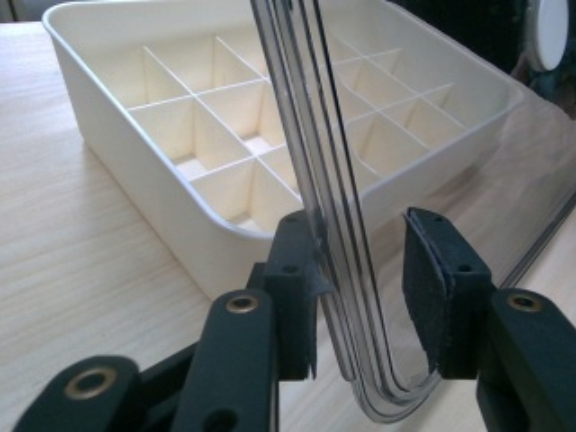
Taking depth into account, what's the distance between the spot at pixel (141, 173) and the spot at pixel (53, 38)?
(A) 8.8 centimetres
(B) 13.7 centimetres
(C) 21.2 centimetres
(A)

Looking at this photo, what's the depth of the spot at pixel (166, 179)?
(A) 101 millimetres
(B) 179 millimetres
(B)

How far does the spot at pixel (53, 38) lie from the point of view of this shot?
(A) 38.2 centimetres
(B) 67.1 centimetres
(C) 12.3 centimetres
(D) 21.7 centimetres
(D)

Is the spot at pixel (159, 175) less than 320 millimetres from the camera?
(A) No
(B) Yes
(B)

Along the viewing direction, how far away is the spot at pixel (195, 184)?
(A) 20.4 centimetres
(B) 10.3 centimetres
(A)

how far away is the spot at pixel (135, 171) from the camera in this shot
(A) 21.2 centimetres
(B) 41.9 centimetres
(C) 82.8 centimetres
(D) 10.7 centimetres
(A)

